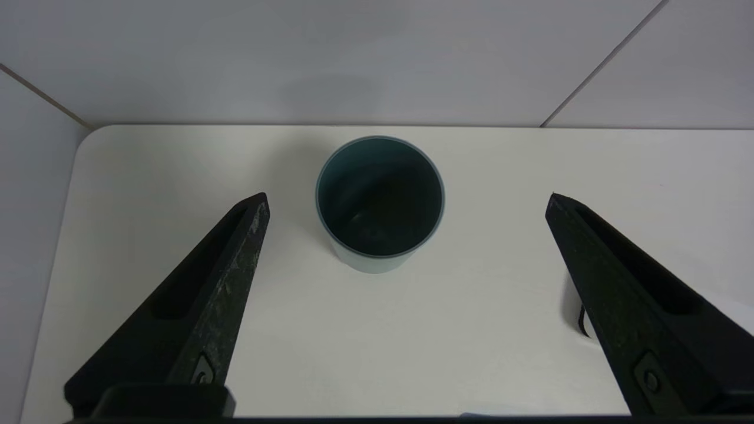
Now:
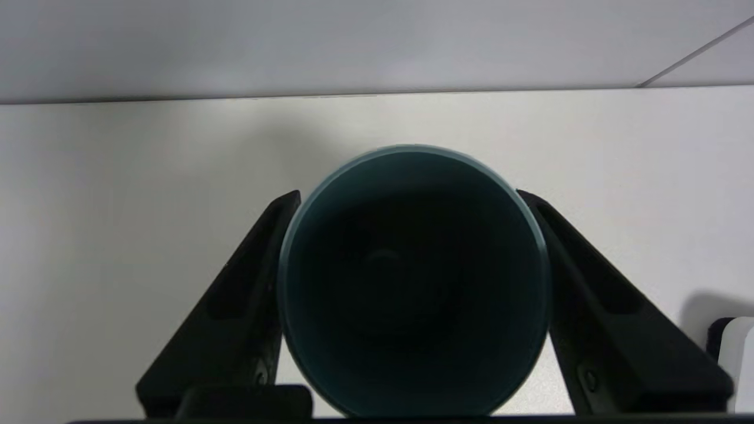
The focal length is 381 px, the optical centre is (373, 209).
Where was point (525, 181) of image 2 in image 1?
[465, 182]
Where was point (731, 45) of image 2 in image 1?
[578, 101]
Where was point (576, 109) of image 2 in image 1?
[498, 139]
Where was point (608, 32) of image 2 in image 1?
[501, 90]
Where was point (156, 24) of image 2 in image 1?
[250, 78]
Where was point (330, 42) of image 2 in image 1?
[343, 91]
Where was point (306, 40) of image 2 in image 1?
[329, 90]
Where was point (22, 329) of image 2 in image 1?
[133, 263]
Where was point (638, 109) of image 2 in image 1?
[539, 140]
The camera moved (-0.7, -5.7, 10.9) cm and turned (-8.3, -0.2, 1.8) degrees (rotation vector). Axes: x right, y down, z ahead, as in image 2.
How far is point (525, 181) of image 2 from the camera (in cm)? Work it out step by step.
Match in image 1: (465, 182)
Lens distortion: small
With the camera's turn undone = (465, 182) rotated by (8.3, 0.2, -1.8) degrees = (467, 123)
Parallax in x = 467 - 525 = -58 px
Pixels from centre = 467 - 373 = 94 px
Depth = (focal length * move right - pixels from centre * move ahead) / parallax = (381 * (-0.7) - 94 * 10.9) / (-58) = (-266.7 - 1024.6) / (-58) = -1291.3 / (-58) = 22.3 cm
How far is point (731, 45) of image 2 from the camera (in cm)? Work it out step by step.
Match in image 1: (578, 101)
Lens distortion: small
With the camera's turn undone = (578, 101) rotated by (8.3, 0.2, -1.8) degrees = (587, 31)
Parallax in x = 587 - 731 = -144 px
Pixels from centre = 587 - 373 = 214 px
Depth = (focal length * move right - pixels from centre * move ahead) / parallax = (381 * (-0.7) - 214 * 10.9) / (-144) = (-266.7 - 2332.6) / (-144) = -2599.3 / (-144) = 18.1 cm
